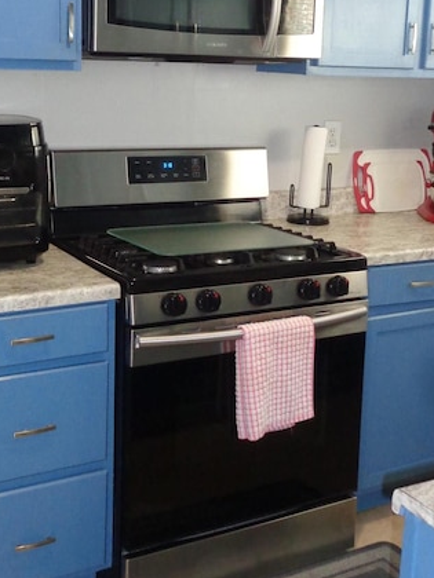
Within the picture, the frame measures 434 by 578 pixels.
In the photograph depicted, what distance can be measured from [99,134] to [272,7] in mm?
687

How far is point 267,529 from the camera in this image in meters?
2.56

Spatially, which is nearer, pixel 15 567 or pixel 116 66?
pixel 15 567

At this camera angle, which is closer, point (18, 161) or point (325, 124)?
point (18, 161)

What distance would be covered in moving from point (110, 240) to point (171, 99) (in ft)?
1.88

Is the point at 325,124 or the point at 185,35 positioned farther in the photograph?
the point at 325,124

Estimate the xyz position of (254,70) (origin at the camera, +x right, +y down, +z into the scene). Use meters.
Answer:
(0.13, -0.78, 3.00)

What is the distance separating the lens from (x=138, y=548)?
7.81 feet

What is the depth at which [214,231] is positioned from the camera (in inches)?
108

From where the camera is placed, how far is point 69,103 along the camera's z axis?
8.78ft

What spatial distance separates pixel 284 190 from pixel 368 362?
766mm

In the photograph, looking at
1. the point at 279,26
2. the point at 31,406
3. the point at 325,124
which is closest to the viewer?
the point at 31,406

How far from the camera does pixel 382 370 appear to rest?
2.78 m

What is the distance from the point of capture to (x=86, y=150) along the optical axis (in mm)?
2679

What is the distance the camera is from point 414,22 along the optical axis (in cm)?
295

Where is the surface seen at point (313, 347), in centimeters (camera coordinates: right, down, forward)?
(27, 16, 244)

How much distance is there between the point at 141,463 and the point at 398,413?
0.97 m

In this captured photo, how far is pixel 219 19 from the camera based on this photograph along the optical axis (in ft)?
8.20

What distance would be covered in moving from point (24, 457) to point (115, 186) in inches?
36.3

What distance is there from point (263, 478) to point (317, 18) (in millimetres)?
1417

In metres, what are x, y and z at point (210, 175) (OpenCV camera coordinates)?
(-0.02, -0.39, 2.90)

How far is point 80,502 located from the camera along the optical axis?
91.4 inches

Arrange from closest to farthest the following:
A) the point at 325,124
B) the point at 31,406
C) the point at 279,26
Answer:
the point at 31,406 < the point at 279,26 < the point at 325,124
